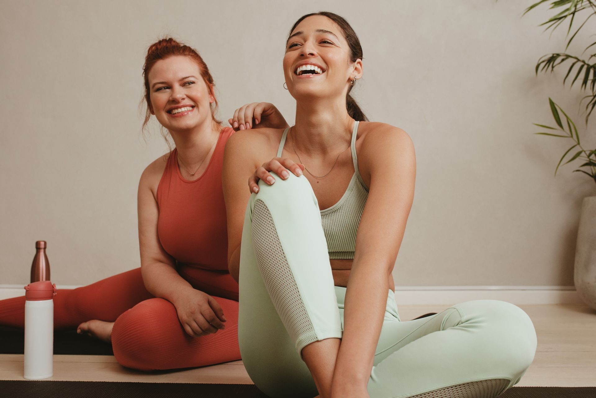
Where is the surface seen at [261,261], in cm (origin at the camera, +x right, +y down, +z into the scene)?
(-7, 12, 88)

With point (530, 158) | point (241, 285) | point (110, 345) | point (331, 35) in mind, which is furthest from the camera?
point (530, 158)

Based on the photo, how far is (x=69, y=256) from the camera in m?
2.87

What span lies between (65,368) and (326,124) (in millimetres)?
1057

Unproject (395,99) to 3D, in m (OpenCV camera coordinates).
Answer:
(0.57, -0.58, 2.79)

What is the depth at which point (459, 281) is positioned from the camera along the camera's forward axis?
2.78m

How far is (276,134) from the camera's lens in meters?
1.32

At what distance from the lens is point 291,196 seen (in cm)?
87

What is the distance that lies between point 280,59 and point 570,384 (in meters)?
2.22

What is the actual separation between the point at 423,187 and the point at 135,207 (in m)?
1.70

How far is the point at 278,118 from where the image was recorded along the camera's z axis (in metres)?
1.42

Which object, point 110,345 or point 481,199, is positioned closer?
point 110,345

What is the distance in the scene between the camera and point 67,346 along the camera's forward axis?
171 cm

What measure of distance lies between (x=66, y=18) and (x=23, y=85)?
0.48 meters

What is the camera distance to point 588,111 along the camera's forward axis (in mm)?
2725

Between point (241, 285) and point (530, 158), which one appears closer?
point (241, 285)

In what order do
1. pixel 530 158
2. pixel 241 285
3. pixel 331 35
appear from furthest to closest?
pixel 530 158 → pixel 331 35 → pixel 241 285

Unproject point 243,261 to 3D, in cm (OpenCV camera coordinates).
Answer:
(-11, 13, 98)

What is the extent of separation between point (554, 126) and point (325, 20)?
2.01 meters

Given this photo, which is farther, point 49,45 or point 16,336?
point 49,45

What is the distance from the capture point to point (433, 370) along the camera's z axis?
817 mm

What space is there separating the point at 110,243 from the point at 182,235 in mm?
1486

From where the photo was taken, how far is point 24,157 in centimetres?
289
